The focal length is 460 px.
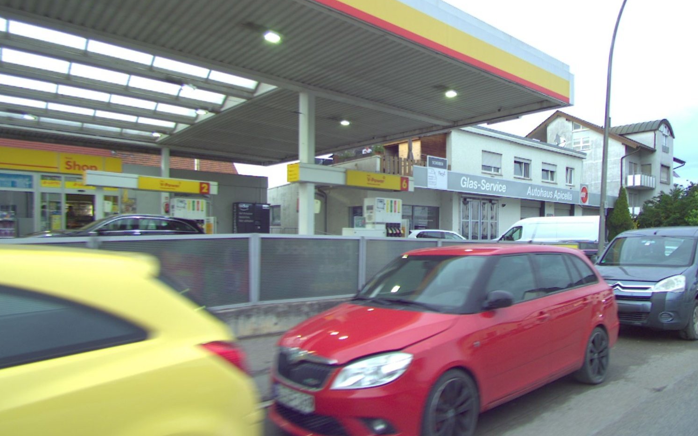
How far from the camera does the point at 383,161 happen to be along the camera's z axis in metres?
21.7

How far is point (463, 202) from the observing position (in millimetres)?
29088

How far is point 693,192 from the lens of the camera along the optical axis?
1764 inches

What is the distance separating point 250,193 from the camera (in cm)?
2482

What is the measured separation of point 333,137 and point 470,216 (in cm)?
992

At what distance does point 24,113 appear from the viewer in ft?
53.0

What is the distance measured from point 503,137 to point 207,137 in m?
17.1

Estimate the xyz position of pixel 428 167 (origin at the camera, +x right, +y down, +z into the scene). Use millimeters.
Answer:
(3719, -2257, 21590)

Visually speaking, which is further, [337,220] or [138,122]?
[337,220]

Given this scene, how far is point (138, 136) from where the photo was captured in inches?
815

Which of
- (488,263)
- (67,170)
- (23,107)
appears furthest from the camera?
(67,170)

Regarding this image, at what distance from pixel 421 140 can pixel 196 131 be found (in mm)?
11018

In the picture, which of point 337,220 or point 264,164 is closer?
point 337,220

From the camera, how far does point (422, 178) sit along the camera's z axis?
21.4m

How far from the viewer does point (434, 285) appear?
17.3ft

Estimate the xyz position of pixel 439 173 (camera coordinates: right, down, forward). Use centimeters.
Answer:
(432, -204, 2205)

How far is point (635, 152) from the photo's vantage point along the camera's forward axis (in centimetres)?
4141

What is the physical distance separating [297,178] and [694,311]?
28.4 feet

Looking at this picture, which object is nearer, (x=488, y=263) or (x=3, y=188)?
(x=488, y=263)

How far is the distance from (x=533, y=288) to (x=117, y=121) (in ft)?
58.3

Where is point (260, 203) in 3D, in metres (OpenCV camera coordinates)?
(-4.60, -0.75, 24.32)

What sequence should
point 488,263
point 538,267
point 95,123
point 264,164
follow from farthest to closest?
point 264,164, point 95,123, point 538,267, point 488,263

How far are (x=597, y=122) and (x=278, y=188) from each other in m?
34.2
